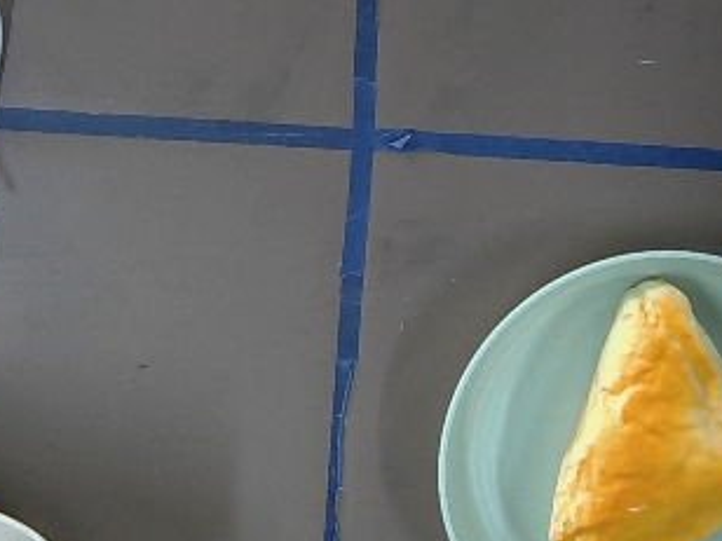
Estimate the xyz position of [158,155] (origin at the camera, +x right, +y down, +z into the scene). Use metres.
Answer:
(-0.090, -0.051, 0.485)

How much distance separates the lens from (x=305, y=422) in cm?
51.0

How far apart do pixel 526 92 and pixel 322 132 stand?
93 mm

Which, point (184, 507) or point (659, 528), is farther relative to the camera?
point (184, 507)

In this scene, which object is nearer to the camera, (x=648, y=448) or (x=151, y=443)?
(x=648, y=448)

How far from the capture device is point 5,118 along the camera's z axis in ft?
1.574

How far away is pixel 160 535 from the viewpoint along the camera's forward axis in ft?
1.698

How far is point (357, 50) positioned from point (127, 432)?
0.204 m

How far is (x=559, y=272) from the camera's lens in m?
0.500

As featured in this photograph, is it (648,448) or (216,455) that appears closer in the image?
(648,448)

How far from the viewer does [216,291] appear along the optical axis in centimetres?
49.7

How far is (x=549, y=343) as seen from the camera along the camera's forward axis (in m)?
0.494

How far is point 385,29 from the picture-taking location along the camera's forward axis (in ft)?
1.566

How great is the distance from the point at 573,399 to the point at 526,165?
0.363 feet

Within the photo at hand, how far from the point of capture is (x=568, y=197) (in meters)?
0.494

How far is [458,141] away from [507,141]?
0.073 ft

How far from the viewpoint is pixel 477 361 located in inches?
19.18

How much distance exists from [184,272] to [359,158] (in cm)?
9.5

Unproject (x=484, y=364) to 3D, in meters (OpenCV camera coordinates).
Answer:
(0.055, 0.042, 0.489)

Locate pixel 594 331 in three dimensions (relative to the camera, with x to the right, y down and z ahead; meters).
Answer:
(0.106, 0.028, 0.496)

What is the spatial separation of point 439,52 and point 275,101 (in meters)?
0.076
